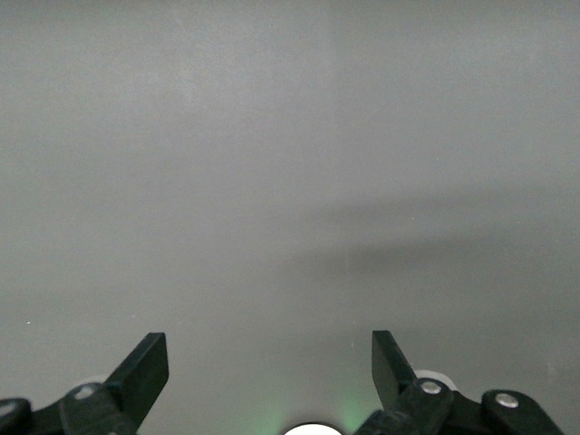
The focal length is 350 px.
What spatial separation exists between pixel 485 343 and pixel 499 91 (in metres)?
0.416

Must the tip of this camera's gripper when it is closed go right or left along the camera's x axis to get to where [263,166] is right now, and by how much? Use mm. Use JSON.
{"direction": "left", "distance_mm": 35}

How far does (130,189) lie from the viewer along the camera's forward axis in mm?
548

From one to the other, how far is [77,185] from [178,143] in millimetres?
176

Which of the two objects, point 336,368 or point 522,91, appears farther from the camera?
point 336,368

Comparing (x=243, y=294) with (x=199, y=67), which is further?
(x=243, y=294)

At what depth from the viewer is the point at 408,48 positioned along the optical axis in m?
0.492

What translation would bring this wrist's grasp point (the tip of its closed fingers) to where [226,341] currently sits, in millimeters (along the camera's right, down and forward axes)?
(-107, 148, 450)

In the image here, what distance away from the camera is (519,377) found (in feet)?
2.048

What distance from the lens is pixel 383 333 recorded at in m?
0.144

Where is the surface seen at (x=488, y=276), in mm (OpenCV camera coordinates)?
(324, 92, 577)

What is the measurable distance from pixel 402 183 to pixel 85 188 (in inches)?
19.48

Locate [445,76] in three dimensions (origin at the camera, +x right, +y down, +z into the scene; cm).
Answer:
(21.9, -20.8, 50.1)

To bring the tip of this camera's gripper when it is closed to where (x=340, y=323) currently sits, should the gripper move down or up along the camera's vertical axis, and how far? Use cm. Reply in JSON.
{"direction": "down", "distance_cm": 11.4}

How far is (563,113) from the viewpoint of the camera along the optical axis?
20.16 inches

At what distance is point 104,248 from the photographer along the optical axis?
1.880 ft

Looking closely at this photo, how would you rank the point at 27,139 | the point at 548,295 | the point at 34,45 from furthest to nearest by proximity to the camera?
the point at 548,295
the point at 27,139
the point at 34,45

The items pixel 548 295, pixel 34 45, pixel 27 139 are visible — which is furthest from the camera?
pixel 548 295

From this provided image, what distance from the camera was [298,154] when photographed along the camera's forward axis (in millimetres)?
531

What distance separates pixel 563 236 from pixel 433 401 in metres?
0.605

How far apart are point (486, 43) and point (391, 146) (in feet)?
0.620

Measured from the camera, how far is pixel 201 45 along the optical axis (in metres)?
0.495

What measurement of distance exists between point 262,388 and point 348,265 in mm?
283

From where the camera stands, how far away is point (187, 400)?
0.646 metres

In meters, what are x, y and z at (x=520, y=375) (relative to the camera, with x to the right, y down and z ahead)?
(0.408, 0.276, 0.623)

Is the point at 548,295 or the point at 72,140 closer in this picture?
the point at 72,140

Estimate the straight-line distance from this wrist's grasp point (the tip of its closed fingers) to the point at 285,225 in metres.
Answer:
0.399
